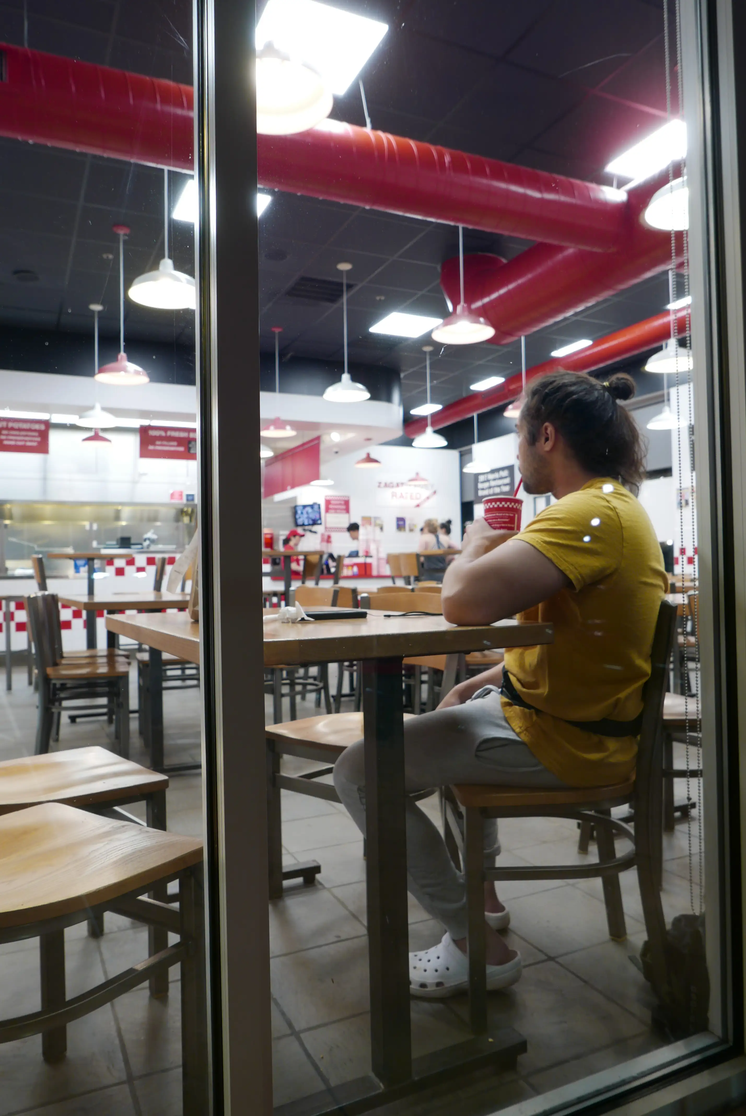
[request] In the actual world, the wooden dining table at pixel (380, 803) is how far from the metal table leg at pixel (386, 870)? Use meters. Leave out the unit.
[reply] 0.12
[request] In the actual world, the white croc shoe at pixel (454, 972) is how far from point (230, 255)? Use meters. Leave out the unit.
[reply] 1.35
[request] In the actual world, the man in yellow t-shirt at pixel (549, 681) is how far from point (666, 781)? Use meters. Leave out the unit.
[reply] 0.35
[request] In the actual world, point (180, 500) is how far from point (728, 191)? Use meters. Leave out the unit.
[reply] 1.25
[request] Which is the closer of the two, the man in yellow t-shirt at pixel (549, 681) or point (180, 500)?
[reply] point (180, 500)
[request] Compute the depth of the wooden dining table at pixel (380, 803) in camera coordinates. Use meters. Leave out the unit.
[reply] 1.53
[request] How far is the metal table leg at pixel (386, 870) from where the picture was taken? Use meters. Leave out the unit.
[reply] 1.53
